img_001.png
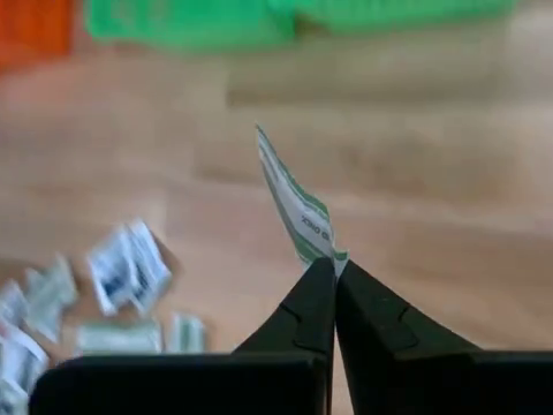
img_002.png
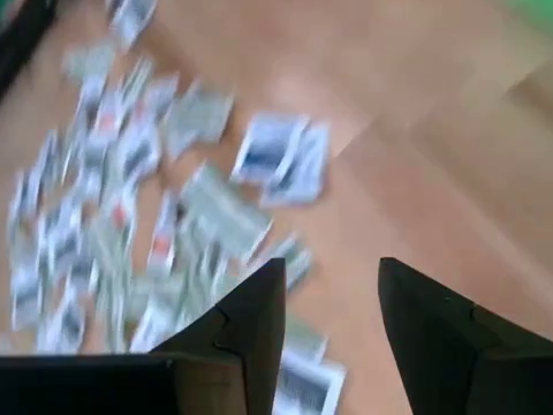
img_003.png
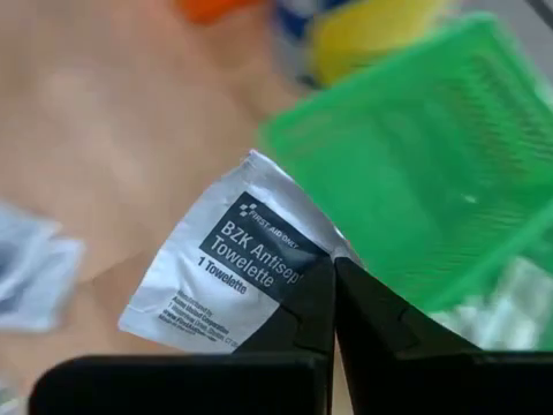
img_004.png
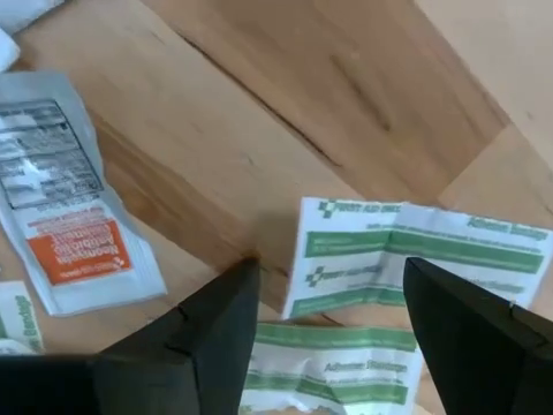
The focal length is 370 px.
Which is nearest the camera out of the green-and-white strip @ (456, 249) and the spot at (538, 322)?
It's the spot at (538, 322).
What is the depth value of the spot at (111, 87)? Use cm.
The spot at (111, 87) sits about 8.8 cm away.
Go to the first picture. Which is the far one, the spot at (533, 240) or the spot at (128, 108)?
The spot at (128, 108), I'd say.
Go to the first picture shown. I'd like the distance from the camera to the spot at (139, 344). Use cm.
Its depth is about 27.9 cm.
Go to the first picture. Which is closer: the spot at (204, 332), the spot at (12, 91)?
The spot at (204, 332) is closest.
